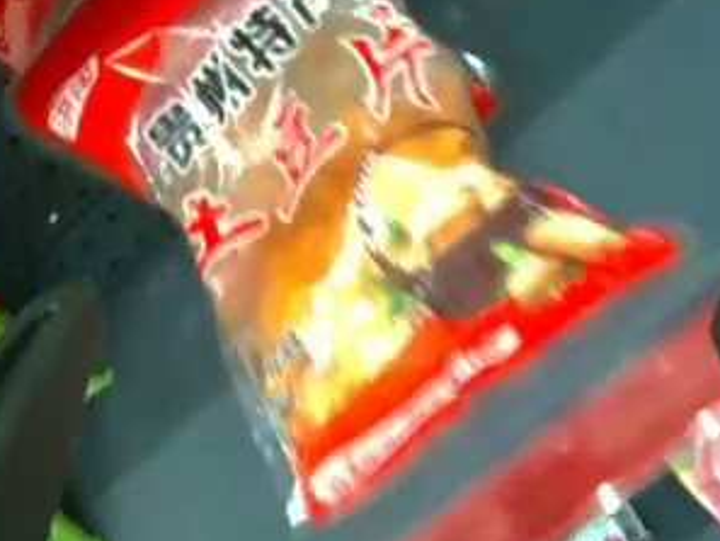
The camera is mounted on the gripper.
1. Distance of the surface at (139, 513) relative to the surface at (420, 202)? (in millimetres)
226 mm.
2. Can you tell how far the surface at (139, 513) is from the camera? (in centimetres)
40.0 cm.
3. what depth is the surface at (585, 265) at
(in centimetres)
29.9 cm.
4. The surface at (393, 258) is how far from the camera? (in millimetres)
303 mm.
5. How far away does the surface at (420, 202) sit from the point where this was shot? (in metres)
0.300 m.
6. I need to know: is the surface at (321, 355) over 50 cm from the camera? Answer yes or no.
No.
